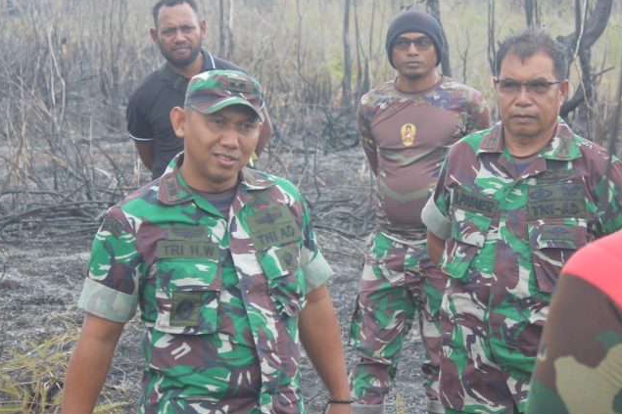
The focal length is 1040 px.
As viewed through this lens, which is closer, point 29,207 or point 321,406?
point 321,406

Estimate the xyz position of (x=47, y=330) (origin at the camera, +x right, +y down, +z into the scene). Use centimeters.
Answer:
(-144, 67, 561)

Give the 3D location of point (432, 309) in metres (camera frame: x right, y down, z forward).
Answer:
(0.48, 0.41, 4.13)

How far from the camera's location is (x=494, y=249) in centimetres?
297

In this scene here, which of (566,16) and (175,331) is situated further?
(566,16)

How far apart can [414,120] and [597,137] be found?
4260 mm

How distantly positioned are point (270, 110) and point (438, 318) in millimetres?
6430

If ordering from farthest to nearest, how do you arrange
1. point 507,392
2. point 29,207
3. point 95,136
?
point 95,136
point 29,207
point 507,392

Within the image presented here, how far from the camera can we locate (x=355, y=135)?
37.7 feet

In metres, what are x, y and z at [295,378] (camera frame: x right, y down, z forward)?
(-0.04, 0.42, 2.54)

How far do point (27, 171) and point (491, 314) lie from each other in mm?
6625

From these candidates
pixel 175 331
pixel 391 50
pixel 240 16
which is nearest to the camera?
pixel 175 331

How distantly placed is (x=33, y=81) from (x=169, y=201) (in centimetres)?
619

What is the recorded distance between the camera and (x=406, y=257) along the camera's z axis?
4.20m

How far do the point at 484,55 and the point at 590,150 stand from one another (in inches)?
441

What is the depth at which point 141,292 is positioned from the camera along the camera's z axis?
248cm

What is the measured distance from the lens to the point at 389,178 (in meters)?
4.36

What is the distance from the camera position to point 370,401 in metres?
4.25

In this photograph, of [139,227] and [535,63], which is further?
[535,63]

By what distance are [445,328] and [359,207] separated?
5.22 meters

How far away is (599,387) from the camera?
1389mm

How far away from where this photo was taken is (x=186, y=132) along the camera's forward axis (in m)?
2.59

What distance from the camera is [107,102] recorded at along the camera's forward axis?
11.0 m
